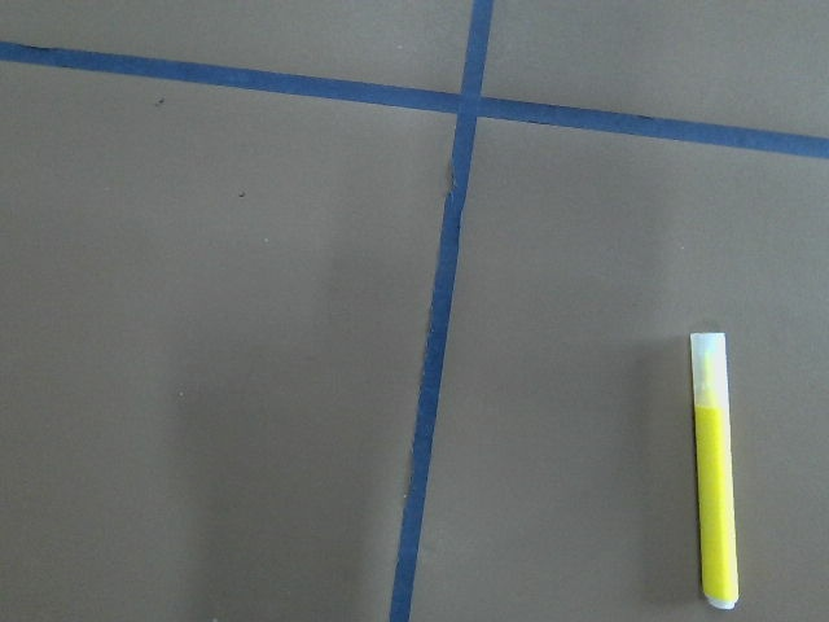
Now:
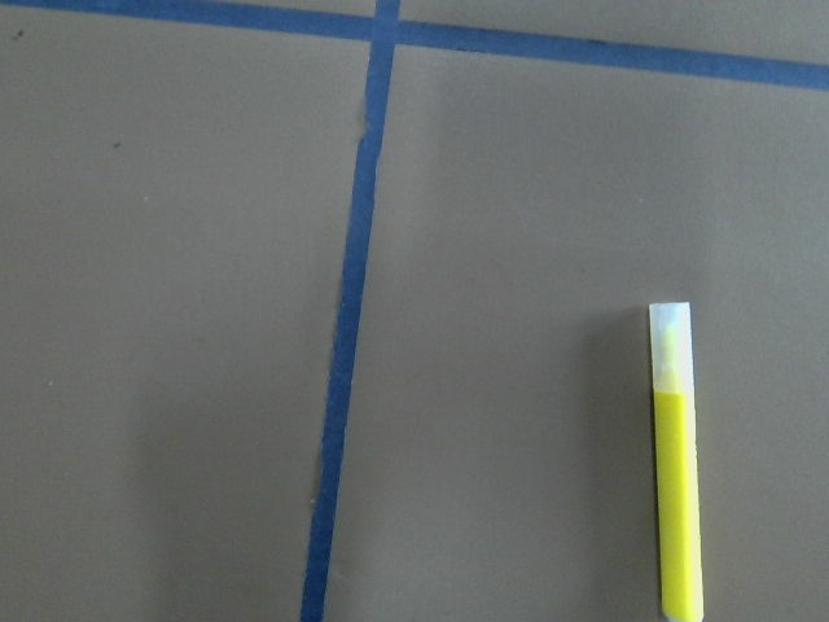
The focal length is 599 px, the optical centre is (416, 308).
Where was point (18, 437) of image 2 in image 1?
[153, 440]
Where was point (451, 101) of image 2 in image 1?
[524, 164]
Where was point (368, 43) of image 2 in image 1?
[455, 115]
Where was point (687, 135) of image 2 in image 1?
[720, 194]
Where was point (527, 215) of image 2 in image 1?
[588, 258]
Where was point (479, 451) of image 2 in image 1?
[547, 456]
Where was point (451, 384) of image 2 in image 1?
[523, 399]
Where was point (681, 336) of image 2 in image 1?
[717, 361]
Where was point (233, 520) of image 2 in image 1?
[336, 513]
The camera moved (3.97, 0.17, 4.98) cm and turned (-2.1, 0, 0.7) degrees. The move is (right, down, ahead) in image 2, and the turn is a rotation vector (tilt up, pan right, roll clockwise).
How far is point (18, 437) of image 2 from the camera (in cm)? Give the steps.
Same point in image 1: (153, 440)
Lens distortion: small
Corrected for the turn = (153, 440) rotated by (2.1, 0, -0.7) degrees = (156, 420)
Disparity in x = 156 - 18 = 138 px
Pixels from centre = 156 - 416 = -260 px
Depth = (focal length * move right - pixels from centre * move ahead) / disparity = (599 * 3.97 - (-260) * 4.98) / 138 = (2378.03 - (-1294.8)) / 138 = 3672.83 / 138 = 26.6 cm
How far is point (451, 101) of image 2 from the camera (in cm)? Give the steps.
Same point in image 1: (524, 164)
Lens distortion: small
Corrected for the turn = (524, 164) rotated by (2.1, 0, -0.7) degrees = (523, 139)
Disparity in x = 523 - 451 = 72 px
Pixels from centre = 523 - 416 = 107 px
Depth = (focal length * move right - pixels from centre * move ahead) / disparity = (599 * 3.97 - 107 * 4.98) / 72 = (2378.03 - 532.86) / 72 = 1845.17 / 72 = 25.6 cm
